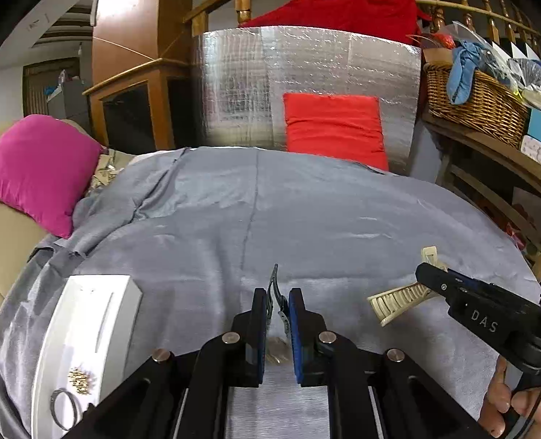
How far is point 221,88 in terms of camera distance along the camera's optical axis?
863 millimetres

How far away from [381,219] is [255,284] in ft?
1.008

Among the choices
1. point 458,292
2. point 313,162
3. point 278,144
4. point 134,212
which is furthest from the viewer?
point 278,144

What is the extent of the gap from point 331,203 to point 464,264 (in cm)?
33.1

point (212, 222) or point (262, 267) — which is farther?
point (212, 222)

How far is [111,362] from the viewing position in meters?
0.163

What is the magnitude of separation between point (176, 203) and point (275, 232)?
285 mm

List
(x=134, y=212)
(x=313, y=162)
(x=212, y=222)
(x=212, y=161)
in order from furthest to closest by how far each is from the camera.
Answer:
(x=313, y=162) → (x=212, y=161) → (x=134, y=212) → (x=212, y=222)

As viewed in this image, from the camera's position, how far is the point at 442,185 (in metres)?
0.930

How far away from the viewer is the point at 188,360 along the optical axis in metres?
0.067

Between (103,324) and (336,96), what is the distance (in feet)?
3.365

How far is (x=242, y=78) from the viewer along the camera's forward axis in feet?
2.728

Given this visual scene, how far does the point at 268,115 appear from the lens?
0.927m

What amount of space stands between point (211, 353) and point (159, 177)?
58.6 centimetres

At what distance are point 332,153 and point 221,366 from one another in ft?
2.588

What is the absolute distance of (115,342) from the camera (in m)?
0.184

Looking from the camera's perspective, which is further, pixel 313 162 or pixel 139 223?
pixel 313 162

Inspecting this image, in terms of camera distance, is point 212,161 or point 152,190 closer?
point 152,190

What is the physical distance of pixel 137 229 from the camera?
0.438 meters

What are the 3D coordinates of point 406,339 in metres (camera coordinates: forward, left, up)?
(0.206, -0.165, -0.142)

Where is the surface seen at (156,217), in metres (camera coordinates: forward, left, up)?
(0.506, 0.283, 0.010)

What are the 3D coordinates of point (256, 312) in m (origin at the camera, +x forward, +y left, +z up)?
(0.095, 0.006, -0.042)

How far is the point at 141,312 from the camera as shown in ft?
0.839
